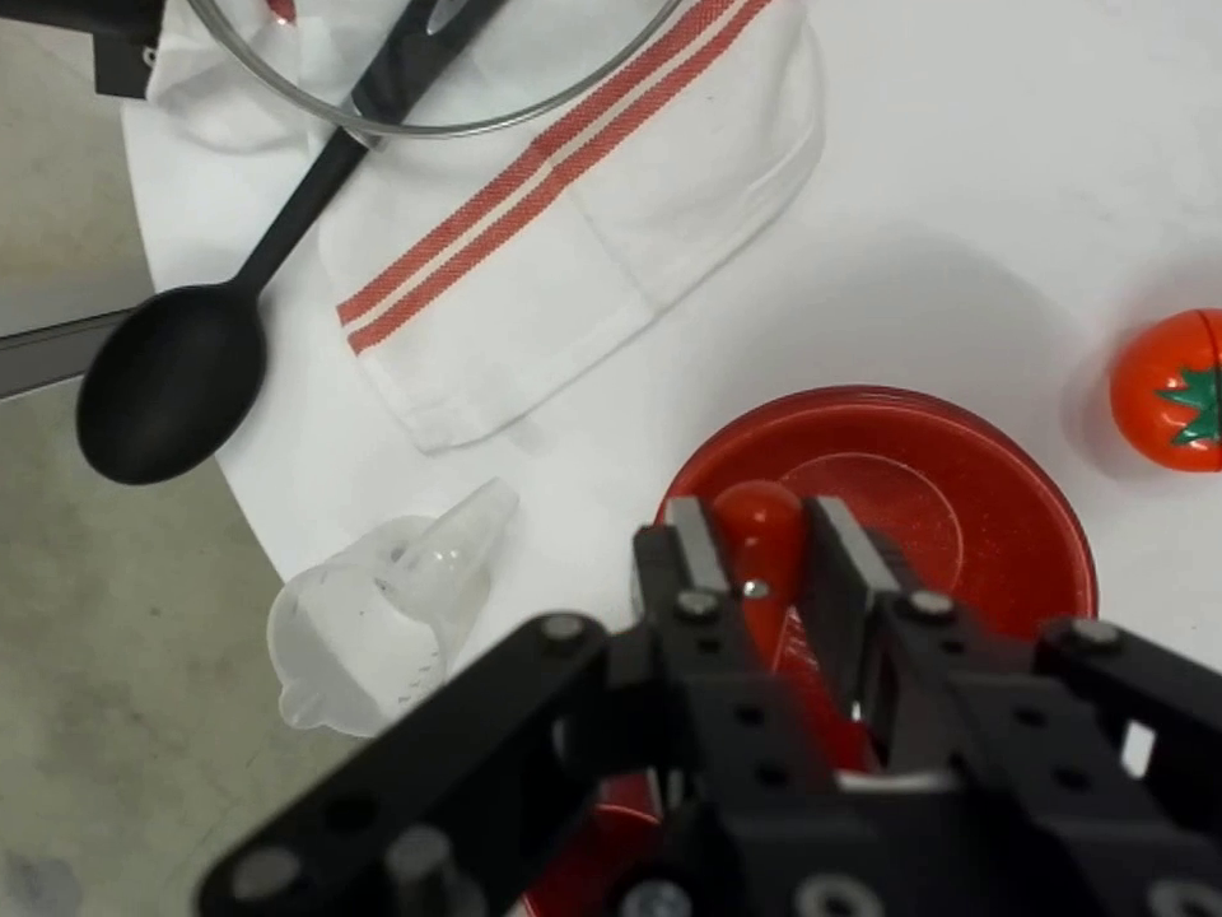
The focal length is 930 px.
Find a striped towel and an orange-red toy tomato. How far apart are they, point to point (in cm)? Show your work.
Striped towel: at (531, 292), depth ≈ 42.8 cm
Orange-red toy tomato: at (1207, 395), depth ≈ 33.0 cm
Offset in the image plane ≈ 25.0 cm
Depth offset = 42.8 − 33.0 = 9.8 cm
Total distance = √(offset in the image plane² + depth offset²) = √(25.0² + 9.8²) = 26.9 cm
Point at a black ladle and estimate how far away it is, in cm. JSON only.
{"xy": [175, 382], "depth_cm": 45.6}
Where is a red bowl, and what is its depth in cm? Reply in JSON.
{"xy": [1022, 561], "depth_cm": 36.4}
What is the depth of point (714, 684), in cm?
10.4
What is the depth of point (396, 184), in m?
0.427
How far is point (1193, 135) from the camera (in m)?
0.345
